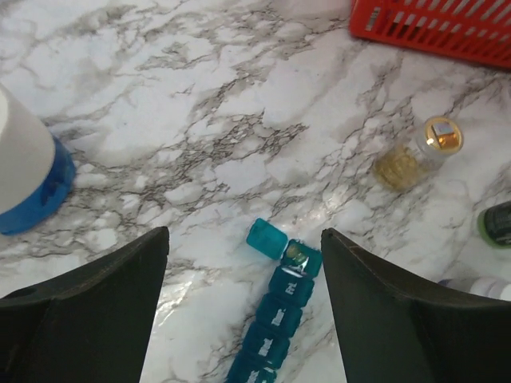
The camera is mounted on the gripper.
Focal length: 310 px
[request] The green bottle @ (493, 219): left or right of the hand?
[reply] Right.
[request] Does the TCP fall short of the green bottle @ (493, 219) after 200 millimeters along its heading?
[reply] No.
